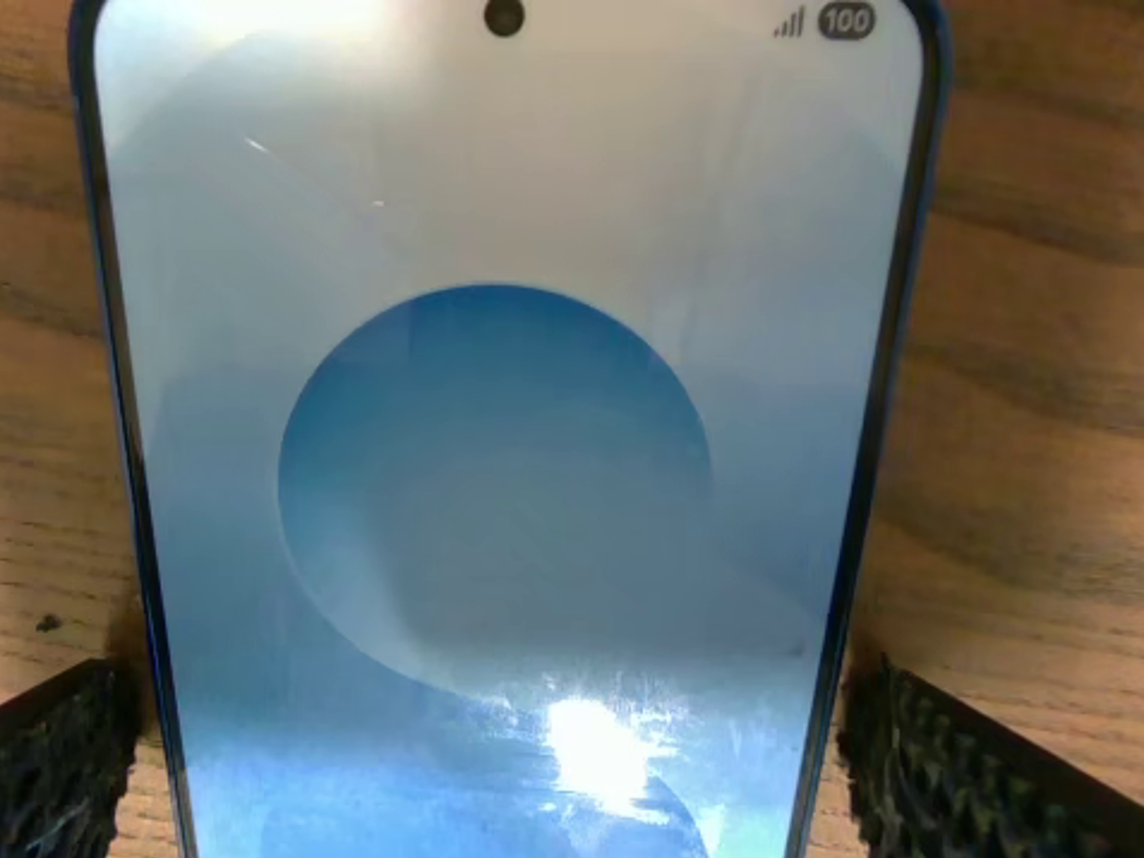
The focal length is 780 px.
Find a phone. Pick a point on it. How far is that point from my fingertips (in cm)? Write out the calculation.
Where the fingertips would meet: at (491, 707), depth: about 9.5 cm
Phone: at (507, 231), depth: about 7.5 cm
Ahead = object depth - fingertip depth = 7.5 - 9.5 = -2.0 cm
Right of the fingertips: about 0.2 cm
Down from the fingertips: about -5.3 cm
Distance = sqrt(ahead^2 + right^2 + down^2) = sqrt((-2.0)^2 + 0.2^2 + (-5.3)^2) = 5.7 cm
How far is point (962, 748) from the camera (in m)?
0.077
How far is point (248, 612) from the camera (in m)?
0.088
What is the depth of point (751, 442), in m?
0.082
